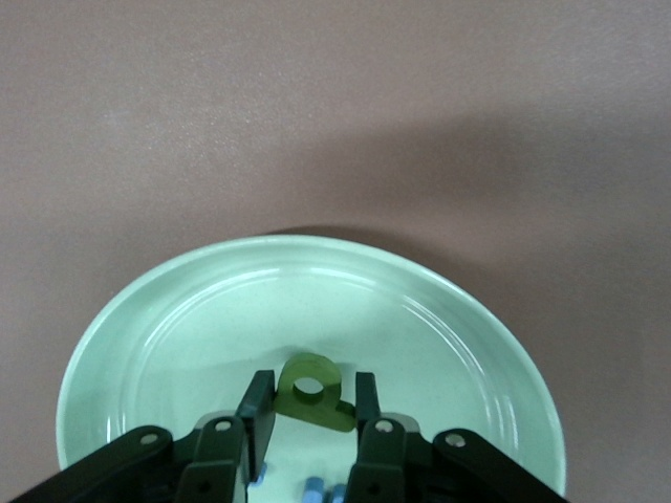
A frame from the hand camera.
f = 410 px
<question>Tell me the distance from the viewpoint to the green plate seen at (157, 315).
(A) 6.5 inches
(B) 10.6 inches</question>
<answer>(A)</answer>
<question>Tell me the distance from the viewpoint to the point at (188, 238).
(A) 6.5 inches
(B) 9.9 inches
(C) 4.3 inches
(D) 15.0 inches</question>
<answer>(A)</answer>
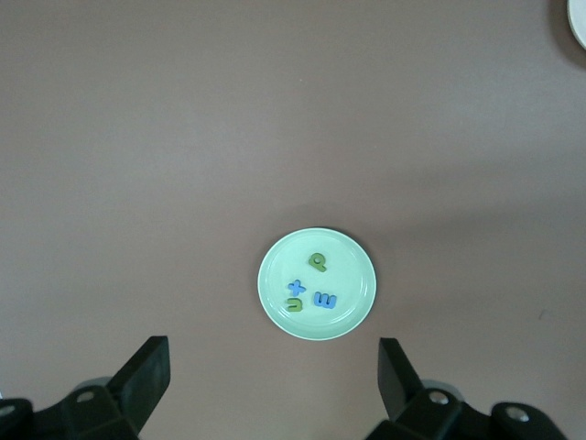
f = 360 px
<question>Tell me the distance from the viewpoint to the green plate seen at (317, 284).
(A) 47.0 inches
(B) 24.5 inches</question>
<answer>(B)</answer>
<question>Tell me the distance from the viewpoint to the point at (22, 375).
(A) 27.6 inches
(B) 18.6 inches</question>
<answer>(A)</answer>
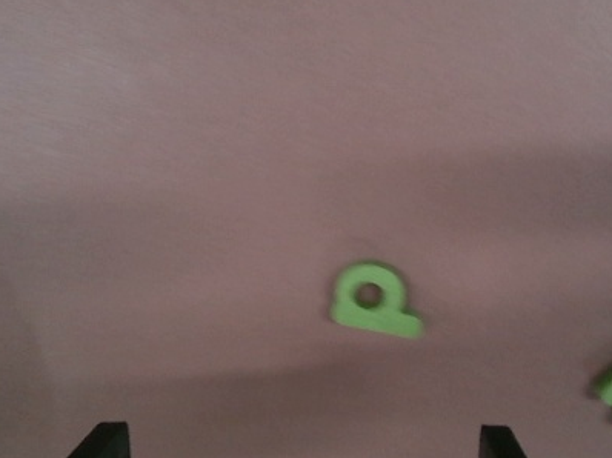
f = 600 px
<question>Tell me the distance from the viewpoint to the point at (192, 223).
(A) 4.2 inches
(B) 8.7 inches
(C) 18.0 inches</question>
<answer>(B)</answer>
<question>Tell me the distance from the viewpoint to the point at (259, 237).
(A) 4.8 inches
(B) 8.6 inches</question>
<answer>(B)</answer>
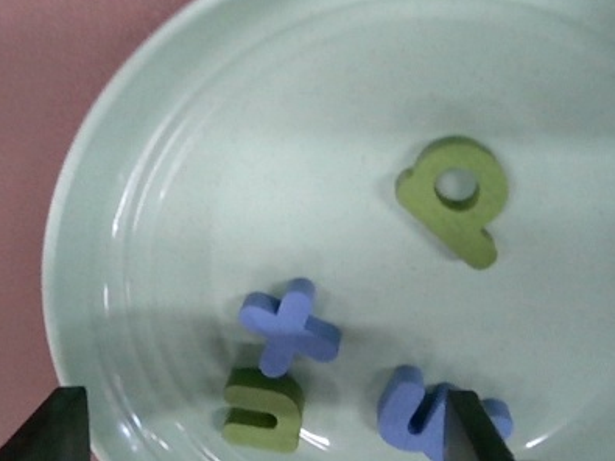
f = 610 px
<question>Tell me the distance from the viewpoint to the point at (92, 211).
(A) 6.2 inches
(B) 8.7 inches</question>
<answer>(A)</answer>
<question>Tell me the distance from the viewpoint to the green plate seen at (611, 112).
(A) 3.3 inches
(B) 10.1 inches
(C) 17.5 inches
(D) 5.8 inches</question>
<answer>(D)</answer>
